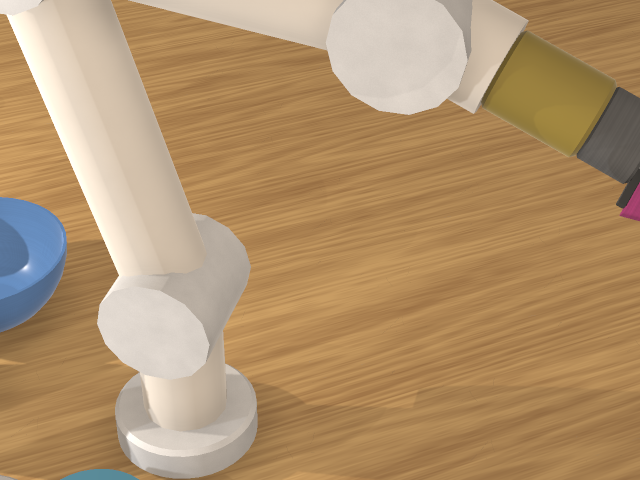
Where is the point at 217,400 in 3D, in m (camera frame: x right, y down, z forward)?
(-0.088, 0.138, 1.070)

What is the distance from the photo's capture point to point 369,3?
0.801 m

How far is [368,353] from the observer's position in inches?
47.22

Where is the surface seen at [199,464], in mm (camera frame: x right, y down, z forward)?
(-103, 191, 1058)

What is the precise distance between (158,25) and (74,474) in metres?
0.861

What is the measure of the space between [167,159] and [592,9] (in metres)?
1.014

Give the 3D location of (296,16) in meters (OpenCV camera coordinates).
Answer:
(-0.016, -0.149, 0.828)

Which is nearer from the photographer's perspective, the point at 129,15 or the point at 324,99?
the point at 324,99

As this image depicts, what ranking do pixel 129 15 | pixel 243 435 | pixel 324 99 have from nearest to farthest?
pixel 243 435 → pixel 324 99 → pixel 129 15

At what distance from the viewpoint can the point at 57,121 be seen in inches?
35.89

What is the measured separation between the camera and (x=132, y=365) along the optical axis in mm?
1012

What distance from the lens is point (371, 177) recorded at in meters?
1.441

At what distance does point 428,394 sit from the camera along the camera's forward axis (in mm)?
1154

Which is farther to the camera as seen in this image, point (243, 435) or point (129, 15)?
point (129, 15)

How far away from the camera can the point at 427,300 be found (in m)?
1.263

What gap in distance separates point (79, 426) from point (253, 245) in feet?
1.006

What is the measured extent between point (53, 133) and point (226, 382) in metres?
0.535

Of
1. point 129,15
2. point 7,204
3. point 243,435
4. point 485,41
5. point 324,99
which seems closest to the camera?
point 485,41

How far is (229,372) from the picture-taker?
112.7 centimetres

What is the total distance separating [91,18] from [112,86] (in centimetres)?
5.2

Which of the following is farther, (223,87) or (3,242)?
(223,87)

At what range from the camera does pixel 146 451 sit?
105.6 cm

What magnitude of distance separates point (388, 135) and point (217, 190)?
0.233 meters
